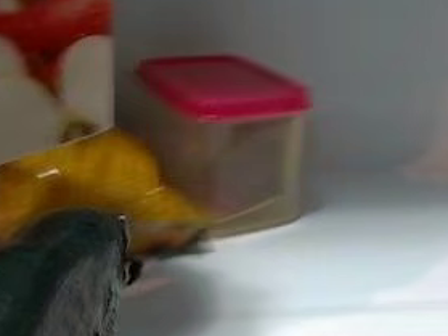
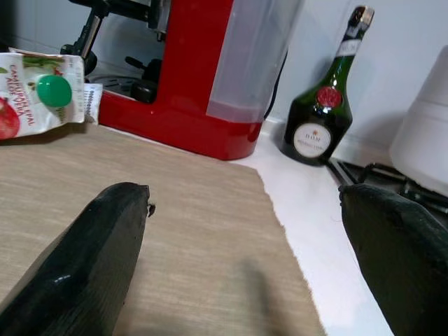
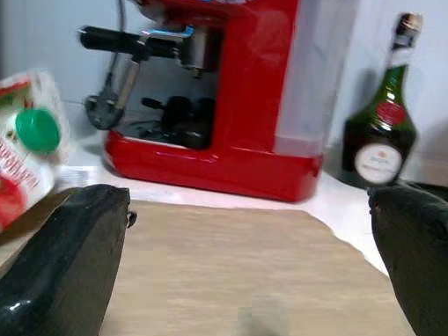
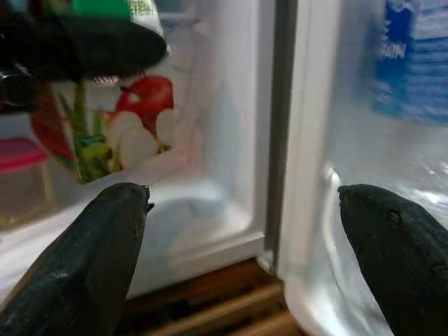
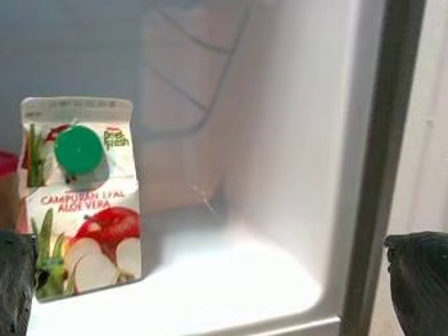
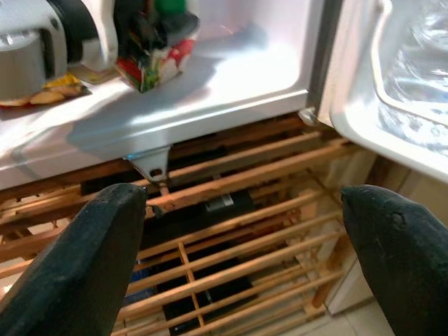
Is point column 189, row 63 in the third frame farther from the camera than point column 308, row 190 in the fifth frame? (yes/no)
yes
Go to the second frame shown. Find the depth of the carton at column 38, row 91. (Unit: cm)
24.8
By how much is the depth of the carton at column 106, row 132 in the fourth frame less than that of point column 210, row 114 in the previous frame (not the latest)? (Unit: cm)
25.3
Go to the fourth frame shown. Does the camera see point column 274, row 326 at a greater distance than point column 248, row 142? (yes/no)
no
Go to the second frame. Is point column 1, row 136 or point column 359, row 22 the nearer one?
point column 1, row 136
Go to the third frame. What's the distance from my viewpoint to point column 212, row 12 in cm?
35.1
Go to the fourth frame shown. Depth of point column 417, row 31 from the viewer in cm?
11.1
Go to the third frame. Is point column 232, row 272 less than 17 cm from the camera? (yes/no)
no
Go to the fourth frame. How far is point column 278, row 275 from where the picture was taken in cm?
26.6
